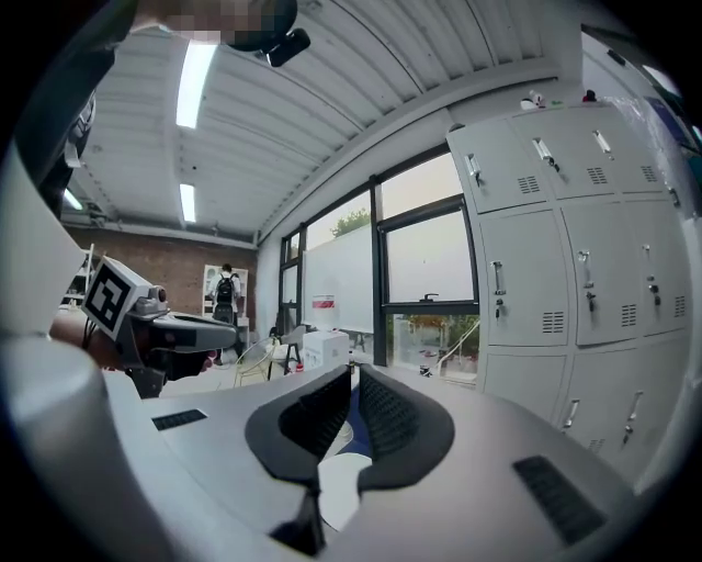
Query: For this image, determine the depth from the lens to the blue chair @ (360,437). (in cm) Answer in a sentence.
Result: In camera coordinates, the blue chair @ (360,437) has a depth of 62.3 cm.
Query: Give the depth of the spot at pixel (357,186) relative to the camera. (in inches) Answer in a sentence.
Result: The depth of the spot at pixel (357,186) is 80.9 in.
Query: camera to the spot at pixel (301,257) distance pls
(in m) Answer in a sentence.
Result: The spot at pixel (301,257) sits 2.948 m from the camera.
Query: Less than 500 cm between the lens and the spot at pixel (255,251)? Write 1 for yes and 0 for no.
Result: 1
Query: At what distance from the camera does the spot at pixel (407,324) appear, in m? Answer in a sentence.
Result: In camera coordinates, the spot at pixel (407,324) has a depth of 1.540 m.
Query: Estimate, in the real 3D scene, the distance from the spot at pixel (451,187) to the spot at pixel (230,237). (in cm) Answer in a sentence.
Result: Between the spot at pixel (451,187) and the spot at pixel (230,237), the distance is 463.6 cm.
